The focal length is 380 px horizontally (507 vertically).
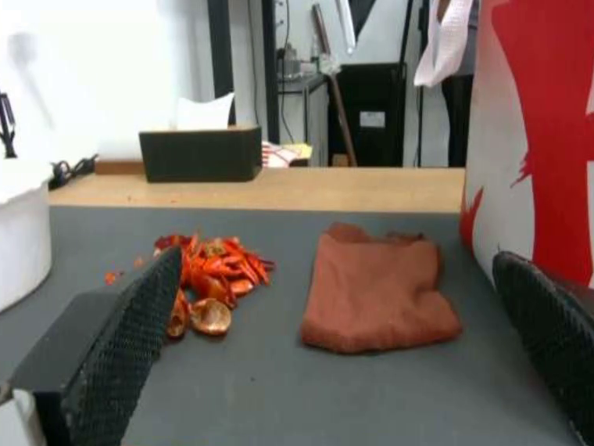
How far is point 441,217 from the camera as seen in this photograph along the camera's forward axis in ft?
1.83

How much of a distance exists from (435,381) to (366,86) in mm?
2566

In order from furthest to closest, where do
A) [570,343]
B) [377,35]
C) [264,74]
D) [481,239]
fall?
[377,35] > [264,74] > [481,239] > [570,343]

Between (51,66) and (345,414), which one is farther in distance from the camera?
(51,66)

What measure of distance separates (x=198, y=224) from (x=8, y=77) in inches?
27.52

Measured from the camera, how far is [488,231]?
0.36 m

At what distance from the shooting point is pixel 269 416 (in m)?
0.26

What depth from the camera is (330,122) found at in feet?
9.17

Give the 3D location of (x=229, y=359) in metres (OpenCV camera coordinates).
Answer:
(-0.056, 0.085, 0.313)

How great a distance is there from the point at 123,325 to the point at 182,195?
665 millimetres

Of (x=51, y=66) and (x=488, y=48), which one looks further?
(x=51, y=66)

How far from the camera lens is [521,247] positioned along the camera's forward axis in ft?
0.97

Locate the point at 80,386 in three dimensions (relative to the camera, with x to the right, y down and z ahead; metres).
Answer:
(-0.039, 0.022, 0.068)

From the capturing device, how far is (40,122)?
0.95 m

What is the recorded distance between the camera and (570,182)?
0.24 meters

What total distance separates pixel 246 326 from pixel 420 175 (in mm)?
533

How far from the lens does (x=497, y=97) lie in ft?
1.07

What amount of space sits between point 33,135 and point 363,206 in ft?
2.80

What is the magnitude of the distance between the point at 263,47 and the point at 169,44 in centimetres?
43.8

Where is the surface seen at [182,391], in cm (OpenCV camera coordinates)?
(-8.6, 9.5, 28.5)

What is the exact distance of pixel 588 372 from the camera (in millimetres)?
83

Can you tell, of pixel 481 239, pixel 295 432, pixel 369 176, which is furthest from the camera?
pixel 369 176
